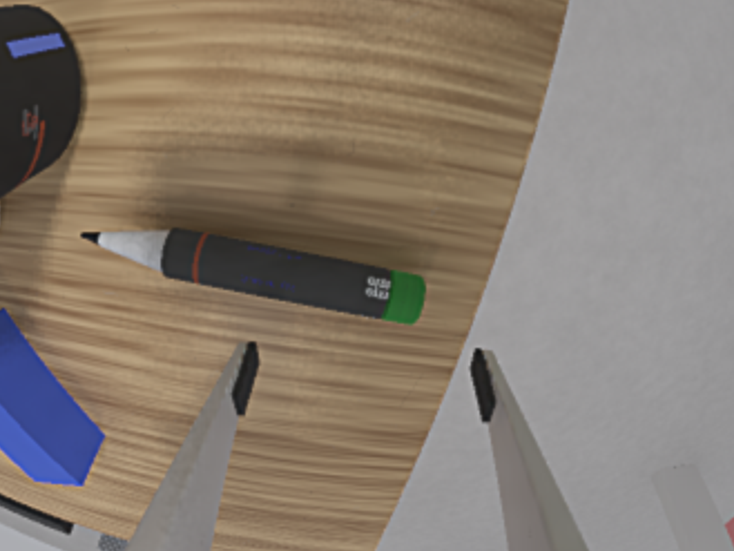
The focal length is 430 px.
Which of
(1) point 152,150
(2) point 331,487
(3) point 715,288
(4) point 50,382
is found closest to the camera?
(1) point 152,150

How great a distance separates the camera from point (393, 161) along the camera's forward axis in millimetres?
108

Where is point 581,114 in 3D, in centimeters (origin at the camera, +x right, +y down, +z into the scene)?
(52.8, -40.3, 91.3)

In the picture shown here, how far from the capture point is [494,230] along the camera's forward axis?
0.390 feet

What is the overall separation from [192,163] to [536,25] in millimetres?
97

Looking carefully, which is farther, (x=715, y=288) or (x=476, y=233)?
(x=715, y=288)

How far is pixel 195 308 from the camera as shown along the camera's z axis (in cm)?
13.5

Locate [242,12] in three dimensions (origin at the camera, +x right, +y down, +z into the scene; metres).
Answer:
(-0.030, -0.064, 0.087)

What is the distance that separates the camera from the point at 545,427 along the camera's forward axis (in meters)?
1.562

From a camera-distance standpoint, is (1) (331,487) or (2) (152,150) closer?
(2) (152,150)

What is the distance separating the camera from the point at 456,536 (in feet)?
7.066

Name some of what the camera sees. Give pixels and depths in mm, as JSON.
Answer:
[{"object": "marker", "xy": [273, 273], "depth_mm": 111}, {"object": "block", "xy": [18, 400], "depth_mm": 133}]

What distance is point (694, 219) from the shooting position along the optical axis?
1048mm

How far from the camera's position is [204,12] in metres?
0.086

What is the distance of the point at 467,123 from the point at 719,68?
129.0 cm

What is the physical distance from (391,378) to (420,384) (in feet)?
0.038

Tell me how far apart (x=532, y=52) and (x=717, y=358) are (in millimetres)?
2002

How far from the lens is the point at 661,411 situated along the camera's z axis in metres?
1.555
